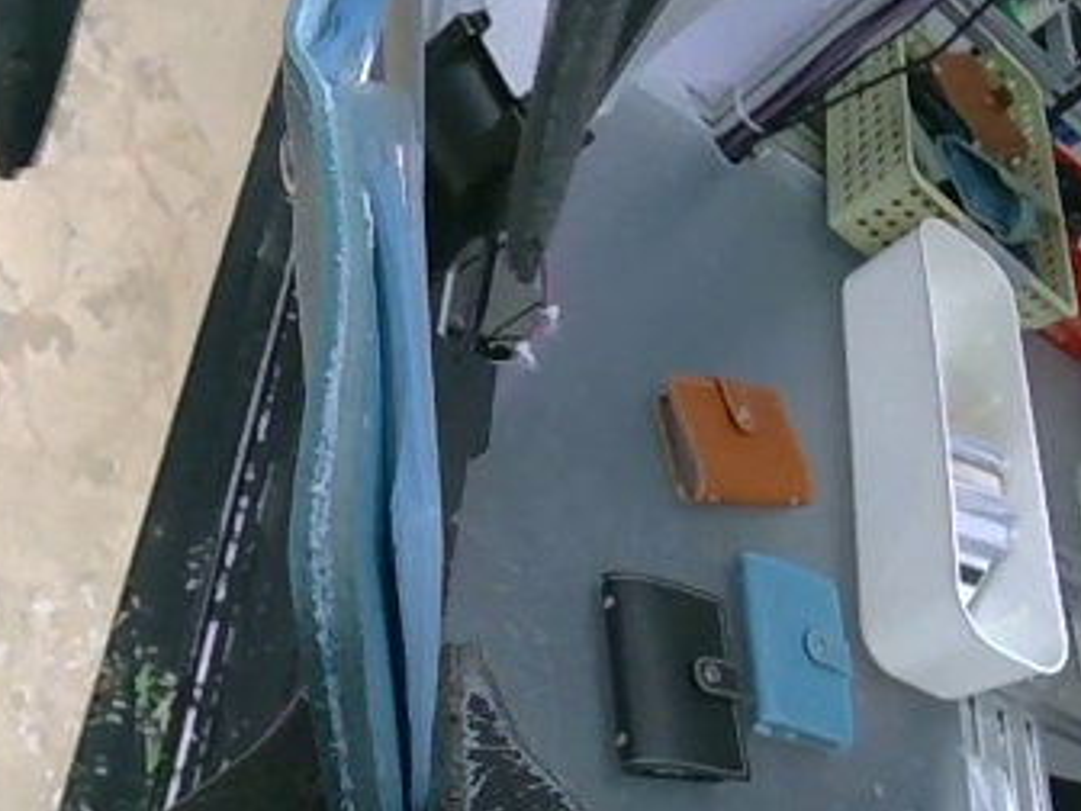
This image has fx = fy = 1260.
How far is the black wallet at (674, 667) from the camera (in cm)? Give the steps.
Physical size ≈ 10.4 cm
Endpoints: (665, 581), (686, 776)
Apparent size = √((686 − 665)² + (776 − 581)²) = 196 px
Distance = focal length × physical size ÷ apparent size = 1260 × 10.4 ÷ 196 = 66.9 cm
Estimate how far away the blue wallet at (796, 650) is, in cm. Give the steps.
Physical size ≈ 10.6 cm
Endpoints: (792, 565), (801, 742)
Apparent size = √((801 − 792)² + (742 − 565)²) = 177 px
Distance = focal length × physical size ÷ apparent size = 1260 × 10.6 ÷ 177 = 75.5 cm
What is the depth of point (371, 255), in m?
0.102
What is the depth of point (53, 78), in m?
0.170
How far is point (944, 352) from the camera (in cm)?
90.0
